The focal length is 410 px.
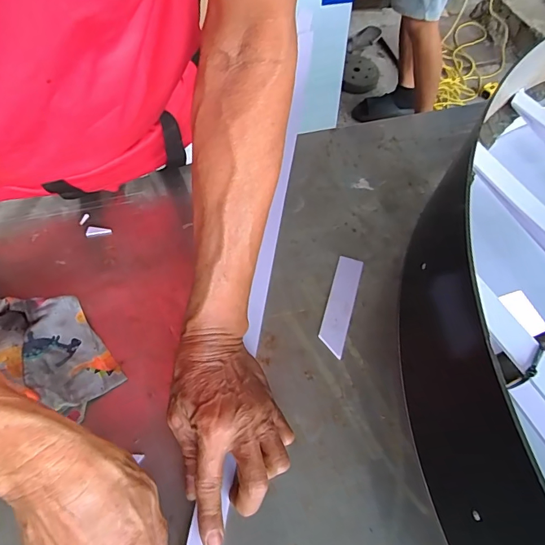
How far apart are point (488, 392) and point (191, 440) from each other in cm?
27.1

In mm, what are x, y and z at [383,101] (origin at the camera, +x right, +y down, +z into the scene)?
(457, -704, 1700)

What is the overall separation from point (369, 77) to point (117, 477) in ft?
6.145

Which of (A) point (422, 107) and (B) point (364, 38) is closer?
(A) point (422, 107)

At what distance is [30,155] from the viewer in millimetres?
315

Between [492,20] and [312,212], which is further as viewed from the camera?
[492,20]

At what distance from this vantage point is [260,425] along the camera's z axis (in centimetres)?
33.0

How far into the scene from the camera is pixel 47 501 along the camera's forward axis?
238 millimetres

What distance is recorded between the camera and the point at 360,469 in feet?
1.173

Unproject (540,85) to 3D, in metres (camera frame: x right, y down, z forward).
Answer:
(0.341, -0.238, 0.525)

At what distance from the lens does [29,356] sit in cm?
35.5

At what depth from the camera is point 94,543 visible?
0.244 m

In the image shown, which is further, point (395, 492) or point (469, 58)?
point (469, 58)

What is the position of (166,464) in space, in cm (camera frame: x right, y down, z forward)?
(-9.3, 16.8, 36.0)

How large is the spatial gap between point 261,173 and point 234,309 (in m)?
0.117

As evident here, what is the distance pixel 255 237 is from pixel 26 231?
29.2 centimetres

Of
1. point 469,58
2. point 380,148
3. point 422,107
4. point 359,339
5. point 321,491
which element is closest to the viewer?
point 321,491

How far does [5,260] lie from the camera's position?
449 mm

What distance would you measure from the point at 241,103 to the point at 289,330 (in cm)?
22.1

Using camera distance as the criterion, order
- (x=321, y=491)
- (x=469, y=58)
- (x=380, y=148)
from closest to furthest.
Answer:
(x=321, y=491), (x=380, y=148), (x=469, y=58)

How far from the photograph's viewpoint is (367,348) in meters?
0.414

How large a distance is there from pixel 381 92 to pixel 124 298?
1729mm

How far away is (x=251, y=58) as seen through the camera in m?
0.285
